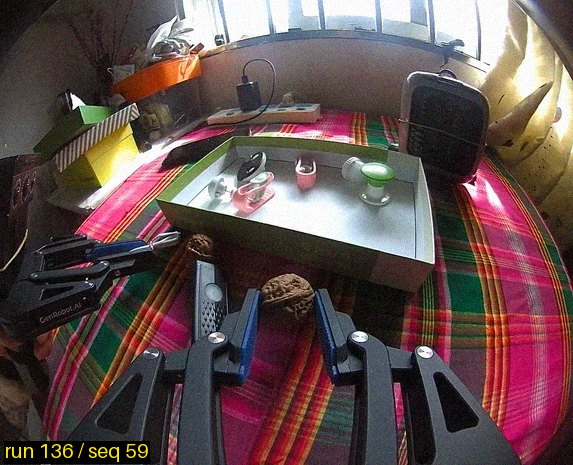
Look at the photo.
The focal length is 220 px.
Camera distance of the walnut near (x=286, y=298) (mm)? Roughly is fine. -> about 106 mm
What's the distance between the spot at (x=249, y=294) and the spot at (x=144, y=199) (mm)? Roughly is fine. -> about 257 mm
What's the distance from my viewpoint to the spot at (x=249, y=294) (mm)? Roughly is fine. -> about 110 mm
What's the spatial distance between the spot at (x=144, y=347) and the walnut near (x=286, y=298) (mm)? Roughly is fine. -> about 121 mm
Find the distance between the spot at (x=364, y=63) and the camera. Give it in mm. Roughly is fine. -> about 379 mm
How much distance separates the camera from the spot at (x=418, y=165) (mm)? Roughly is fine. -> about 194 mm
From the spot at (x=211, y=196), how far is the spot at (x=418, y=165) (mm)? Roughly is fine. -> about 224 mm
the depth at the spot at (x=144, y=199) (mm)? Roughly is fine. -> about 268 mm
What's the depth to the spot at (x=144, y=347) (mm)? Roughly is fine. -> about 127 mm
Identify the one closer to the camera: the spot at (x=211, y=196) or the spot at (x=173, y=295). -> the spot at (x=173, y=295)
